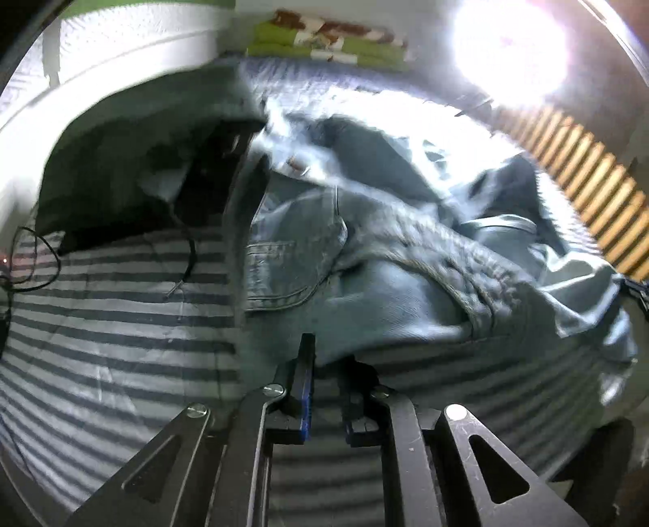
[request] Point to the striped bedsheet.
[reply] (121, 324)
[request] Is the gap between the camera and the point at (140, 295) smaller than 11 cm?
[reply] No
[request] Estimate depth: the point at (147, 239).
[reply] About 19.1 cm
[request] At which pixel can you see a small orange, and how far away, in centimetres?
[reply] Not in this picture
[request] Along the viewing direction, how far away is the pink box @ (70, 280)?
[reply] Not in frame
